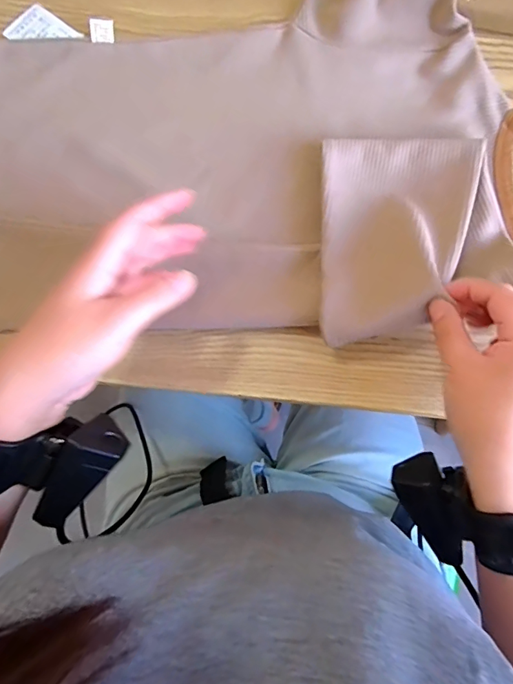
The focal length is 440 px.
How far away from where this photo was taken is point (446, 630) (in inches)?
7.52

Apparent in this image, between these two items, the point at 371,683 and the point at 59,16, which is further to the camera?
the point at 59,16

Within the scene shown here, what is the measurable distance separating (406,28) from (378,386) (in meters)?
0.323

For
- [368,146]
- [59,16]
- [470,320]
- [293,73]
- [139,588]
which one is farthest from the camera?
[59,16]

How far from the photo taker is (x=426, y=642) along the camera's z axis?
0.187 metres

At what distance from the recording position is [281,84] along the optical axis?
0.389 metres

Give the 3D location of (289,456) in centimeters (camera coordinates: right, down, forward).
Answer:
(4.4, 14.1, 56.3)

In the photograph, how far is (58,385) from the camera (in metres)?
0.251

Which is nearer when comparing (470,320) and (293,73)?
(470,320)

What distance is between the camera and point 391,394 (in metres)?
0.339

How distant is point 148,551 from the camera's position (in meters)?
0.250

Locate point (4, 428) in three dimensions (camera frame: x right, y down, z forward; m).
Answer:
(-0.131, 0.044, 0.254)

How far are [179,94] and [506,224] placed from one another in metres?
0.309

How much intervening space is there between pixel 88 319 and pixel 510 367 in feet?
0.752

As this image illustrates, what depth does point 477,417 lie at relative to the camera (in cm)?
24.1

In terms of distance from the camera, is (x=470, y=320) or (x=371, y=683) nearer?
(x=371, y=683)

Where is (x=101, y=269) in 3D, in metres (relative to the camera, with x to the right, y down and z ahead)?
(-0.086, -0.043, 0.262)

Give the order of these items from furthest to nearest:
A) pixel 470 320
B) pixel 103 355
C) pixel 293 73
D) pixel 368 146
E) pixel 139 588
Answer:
pixel 293 73 → pixel 368 146 → pixel 470 320 → pixel 103 355 → pixel 139 588

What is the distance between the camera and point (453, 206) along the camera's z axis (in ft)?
1.051

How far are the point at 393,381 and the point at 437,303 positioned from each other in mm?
85

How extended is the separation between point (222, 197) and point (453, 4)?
0.261m

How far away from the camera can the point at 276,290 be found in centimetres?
36.2

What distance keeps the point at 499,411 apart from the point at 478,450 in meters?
0.025
